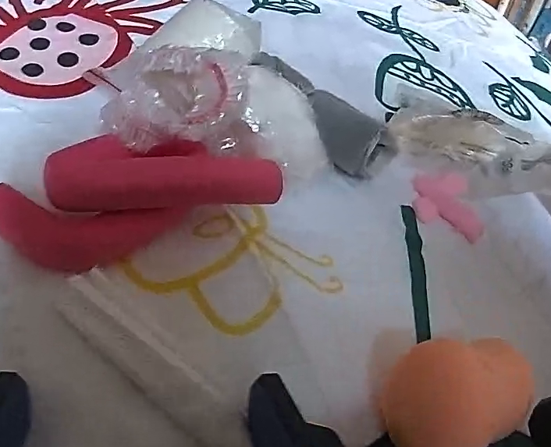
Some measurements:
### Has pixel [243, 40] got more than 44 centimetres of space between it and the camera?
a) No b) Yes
a) No

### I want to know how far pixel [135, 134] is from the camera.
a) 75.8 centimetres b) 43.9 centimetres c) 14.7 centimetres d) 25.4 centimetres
c) 14.7 centimetres

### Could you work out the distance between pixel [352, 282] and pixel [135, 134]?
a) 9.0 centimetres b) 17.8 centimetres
a) 9.0 centimetres

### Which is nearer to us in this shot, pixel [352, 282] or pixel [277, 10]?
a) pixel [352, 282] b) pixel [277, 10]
a) pixel [352, 282]

